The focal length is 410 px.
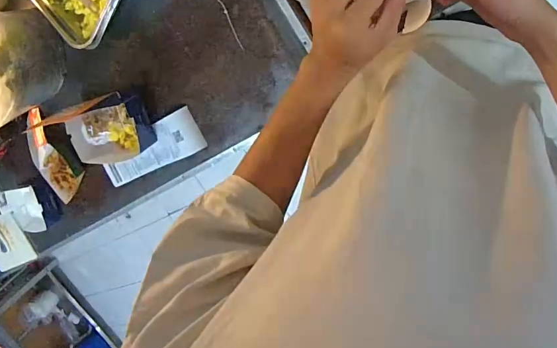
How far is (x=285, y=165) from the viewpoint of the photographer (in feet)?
1.383

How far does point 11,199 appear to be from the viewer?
0.990 metres

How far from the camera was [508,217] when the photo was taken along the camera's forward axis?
22.8 cm

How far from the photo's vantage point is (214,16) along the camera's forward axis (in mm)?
596

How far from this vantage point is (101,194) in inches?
34.44

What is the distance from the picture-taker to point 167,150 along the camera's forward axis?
738mm

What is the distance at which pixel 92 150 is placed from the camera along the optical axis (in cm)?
76.2

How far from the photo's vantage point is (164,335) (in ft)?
0.905
